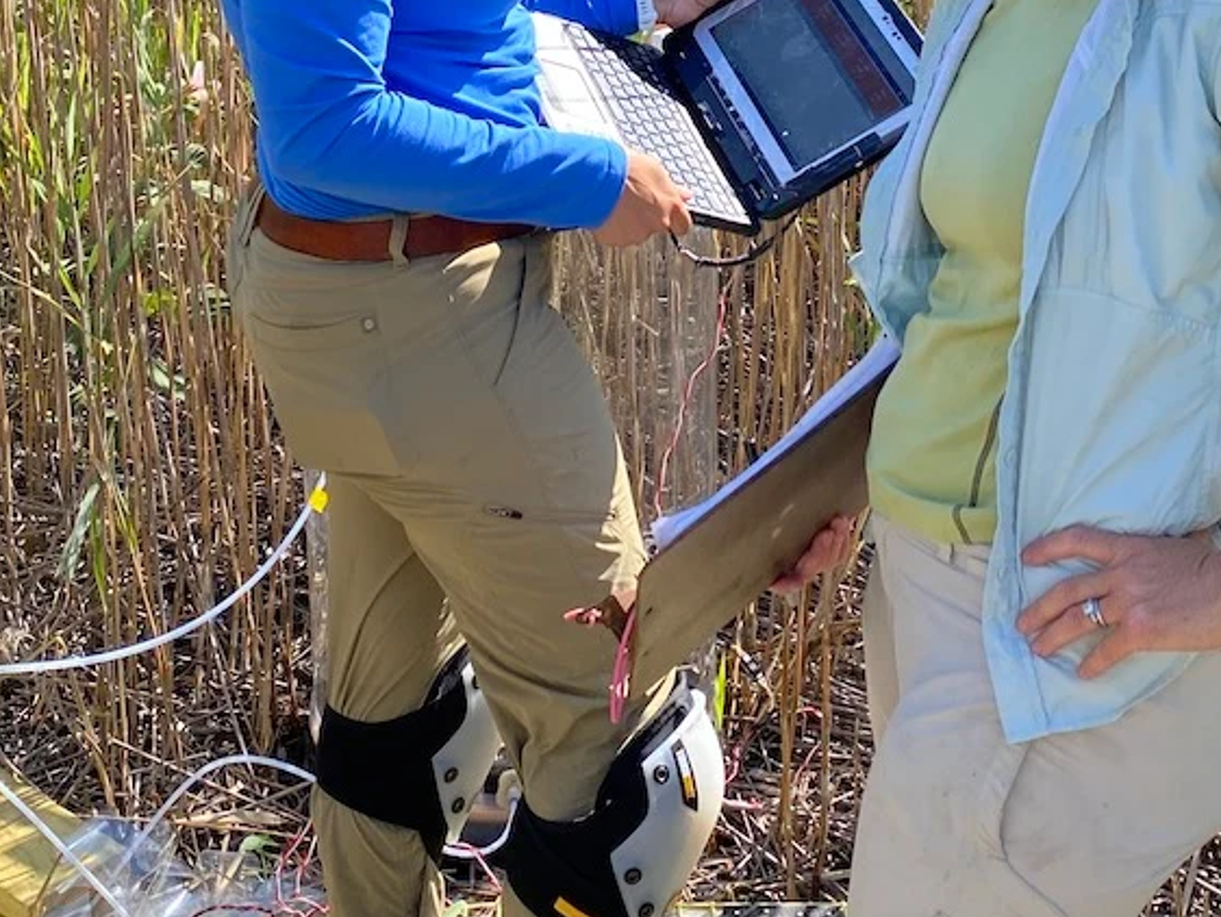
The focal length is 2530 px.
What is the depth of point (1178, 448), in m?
1.679
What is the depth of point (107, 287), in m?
2.870
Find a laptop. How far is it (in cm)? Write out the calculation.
Position in the image: (750, 88)
Endpoints: (544, 116), (917, 64)
Span in pixels = sqrt((917 - 544)^2 + (116 - 64)^2) = 377 px
Actual span ≈ 32.9 cm
Depth = focal length * actual span / span in pixels = 2530 * 32.9 / 377 = 220.8 cm
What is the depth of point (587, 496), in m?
2.104
